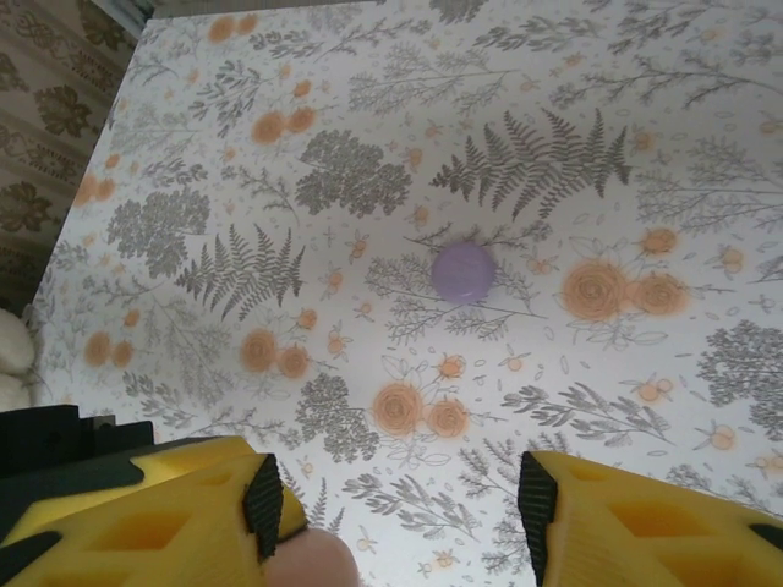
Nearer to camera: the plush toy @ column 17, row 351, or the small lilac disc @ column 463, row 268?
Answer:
The small lilac disc.
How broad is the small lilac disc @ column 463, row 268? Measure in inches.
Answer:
1.9in.
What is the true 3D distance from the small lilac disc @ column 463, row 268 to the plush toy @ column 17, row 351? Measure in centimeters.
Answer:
51.4cm.
